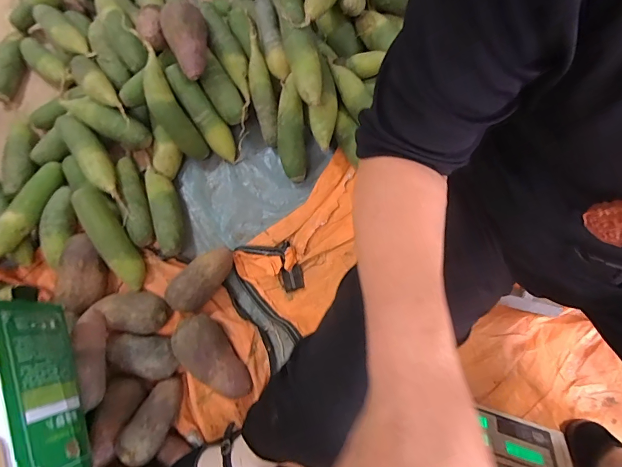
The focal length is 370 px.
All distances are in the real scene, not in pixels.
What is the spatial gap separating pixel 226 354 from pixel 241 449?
0.15 meters

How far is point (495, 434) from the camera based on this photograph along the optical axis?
1.887ft

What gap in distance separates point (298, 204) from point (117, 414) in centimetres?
48.9

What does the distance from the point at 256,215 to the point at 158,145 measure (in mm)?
253

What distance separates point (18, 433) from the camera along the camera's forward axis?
0.48 meters

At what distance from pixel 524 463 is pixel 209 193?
2.480 feet

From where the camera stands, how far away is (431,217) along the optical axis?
0.844ft

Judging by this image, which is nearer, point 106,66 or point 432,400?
point 432,400

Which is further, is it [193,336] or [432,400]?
[193,336]

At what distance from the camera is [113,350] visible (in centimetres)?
71.8

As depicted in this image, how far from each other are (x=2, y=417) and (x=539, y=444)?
749 millimetres

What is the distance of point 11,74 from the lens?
0.96 meters

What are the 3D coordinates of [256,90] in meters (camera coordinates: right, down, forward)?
(-0.107, -0.287, 0.766)

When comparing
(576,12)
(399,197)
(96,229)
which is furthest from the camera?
(96,229)

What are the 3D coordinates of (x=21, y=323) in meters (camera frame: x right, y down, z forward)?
(-0.393, 0.123, 0.551)

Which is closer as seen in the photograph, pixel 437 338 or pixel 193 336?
pixel 437 338

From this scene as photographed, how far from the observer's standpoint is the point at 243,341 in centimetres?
71.0

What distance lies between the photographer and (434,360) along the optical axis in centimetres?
18.8

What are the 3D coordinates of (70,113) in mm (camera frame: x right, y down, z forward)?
(-504, -254, 841)

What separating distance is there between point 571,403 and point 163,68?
1.01 metres

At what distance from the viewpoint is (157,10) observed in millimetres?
778

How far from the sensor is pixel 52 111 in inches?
34.77

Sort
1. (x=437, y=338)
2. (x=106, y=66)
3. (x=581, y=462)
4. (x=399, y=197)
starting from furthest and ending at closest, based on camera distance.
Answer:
(x=106, y=66)
(x=581, y=462)
(x=399, y=197)
(x=437, y=338)
